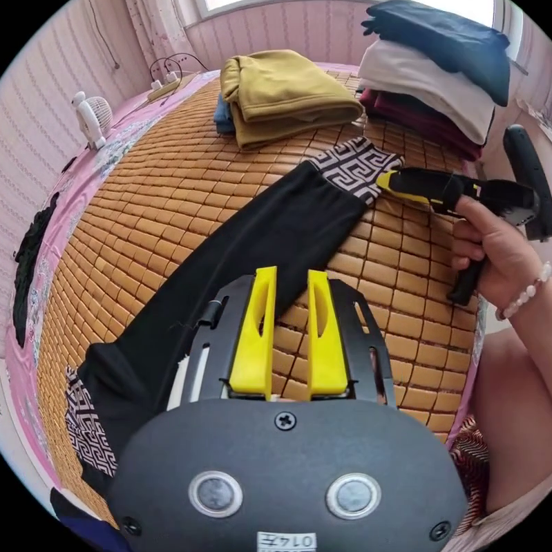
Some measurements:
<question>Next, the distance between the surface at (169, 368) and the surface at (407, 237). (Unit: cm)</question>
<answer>38.2 centimetres</answer>
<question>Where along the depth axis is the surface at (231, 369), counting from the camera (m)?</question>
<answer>0.068 metres</answer>
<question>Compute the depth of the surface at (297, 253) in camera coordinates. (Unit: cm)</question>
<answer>24.9 centimetres</answer>
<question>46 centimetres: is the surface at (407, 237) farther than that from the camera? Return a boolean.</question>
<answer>false</answer>
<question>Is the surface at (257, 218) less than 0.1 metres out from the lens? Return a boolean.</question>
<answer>false</answer>
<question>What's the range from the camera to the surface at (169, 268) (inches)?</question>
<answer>11.7 inches</answer>
